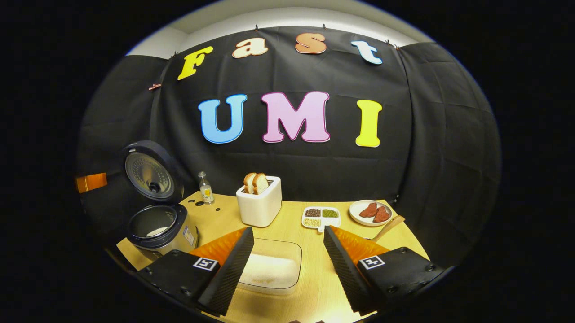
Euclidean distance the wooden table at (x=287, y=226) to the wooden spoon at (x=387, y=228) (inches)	15
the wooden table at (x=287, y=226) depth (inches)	21
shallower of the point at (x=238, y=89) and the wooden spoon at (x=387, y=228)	wooden spoon at (x=387, y=228)
